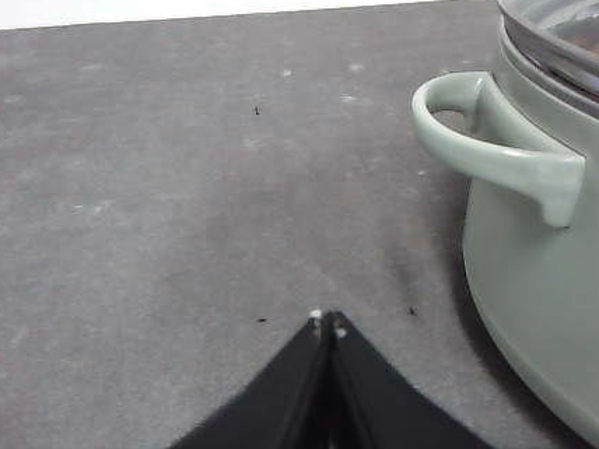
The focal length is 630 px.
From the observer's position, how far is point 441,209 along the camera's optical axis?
38.2 cm

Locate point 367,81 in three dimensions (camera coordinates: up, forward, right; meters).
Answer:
(0.126, 0.553, 0.060)

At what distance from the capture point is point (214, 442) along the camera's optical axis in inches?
3.24

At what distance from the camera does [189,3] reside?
73.5cm

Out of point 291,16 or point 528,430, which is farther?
point 291,16

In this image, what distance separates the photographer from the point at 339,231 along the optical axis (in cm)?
36.9

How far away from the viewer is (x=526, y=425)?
0.829 feet

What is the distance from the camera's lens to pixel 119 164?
452mm

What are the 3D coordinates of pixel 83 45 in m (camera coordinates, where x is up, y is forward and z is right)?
(0.188, 0.674, -0.226)

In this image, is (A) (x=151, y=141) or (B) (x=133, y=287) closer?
(B) (x=133, y=287)

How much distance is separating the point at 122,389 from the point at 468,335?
0.16 m

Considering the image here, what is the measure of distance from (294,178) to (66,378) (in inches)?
7.57

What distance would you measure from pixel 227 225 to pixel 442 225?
12.7cm

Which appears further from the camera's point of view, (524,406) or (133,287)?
(133,287)

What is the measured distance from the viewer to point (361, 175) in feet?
1.38

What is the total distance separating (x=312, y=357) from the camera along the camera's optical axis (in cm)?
10.7

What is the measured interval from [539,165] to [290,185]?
0.800ft

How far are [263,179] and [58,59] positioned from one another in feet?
1.11

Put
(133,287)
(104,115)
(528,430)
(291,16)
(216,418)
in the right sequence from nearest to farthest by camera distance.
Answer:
(216,418) < (528,430) < (133,287) < (104,115) < (291,16)

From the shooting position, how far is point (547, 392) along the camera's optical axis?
0.23m

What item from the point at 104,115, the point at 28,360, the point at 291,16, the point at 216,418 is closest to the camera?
the point at 216,418

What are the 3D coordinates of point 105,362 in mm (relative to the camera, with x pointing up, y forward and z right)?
(-63, 296, -88)

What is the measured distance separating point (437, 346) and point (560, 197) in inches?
4.82
